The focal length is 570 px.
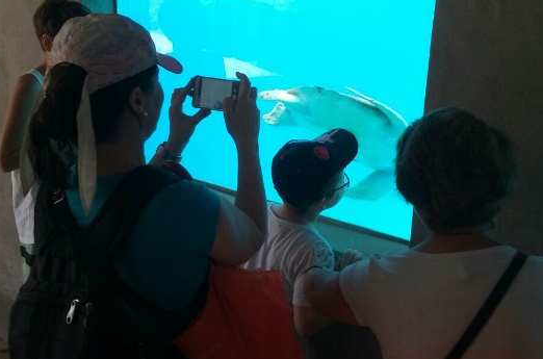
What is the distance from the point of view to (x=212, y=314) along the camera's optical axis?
51.7 inches

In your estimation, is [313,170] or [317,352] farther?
[317,352]

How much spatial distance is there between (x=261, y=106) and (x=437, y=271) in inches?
144

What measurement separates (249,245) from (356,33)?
12.3 ft

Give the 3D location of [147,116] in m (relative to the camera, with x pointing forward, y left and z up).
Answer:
(1.32, 0.29, 0.15)

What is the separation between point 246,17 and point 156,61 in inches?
130

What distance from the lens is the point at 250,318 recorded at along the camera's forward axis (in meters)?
1.35

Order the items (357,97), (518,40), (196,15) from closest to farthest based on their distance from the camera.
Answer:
(518,40) → (357,97) → (196,15)

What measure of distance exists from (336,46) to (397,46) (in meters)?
0.69

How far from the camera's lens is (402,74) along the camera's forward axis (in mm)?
4428

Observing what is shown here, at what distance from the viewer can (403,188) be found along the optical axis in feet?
4.30

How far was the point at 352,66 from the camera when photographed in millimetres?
5015

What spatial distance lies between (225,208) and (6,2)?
250cm

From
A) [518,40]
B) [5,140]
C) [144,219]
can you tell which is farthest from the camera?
[5,140]

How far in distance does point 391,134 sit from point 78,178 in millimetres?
1722

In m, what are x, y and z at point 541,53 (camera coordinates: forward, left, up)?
(1.64, -0.77, 0.36)

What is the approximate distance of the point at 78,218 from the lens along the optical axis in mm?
1279

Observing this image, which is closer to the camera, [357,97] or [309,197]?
[309,197]

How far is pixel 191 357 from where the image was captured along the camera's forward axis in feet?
4.31

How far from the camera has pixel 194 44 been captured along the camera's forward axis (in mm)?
4539

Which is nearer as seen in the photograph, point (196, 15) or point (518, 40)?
point (518, 40)

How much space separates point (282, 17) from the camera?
461cm

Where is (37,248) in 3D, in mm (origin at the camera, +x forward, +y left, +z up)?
(1295, 530, -156)
